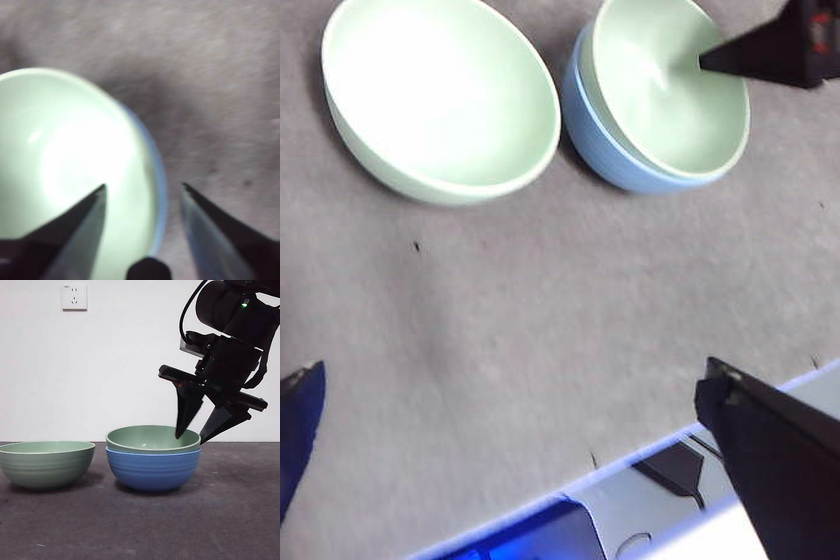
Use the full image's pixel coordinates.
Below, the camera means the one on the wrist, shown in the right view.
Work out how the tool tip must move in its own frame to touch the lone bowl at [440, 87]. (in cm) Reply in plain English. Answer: Go 4.9 centimeters left, 5.3 centimeters up and 26.5 centimeters forward.
